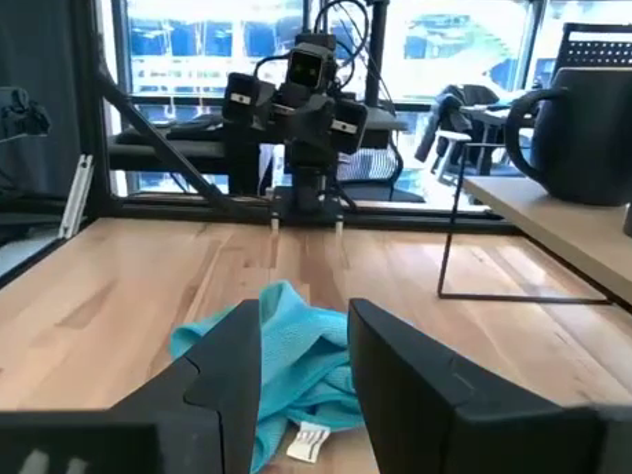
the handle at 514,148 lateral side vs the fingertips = right
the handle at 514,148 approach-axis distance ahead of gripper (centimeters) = 31.5
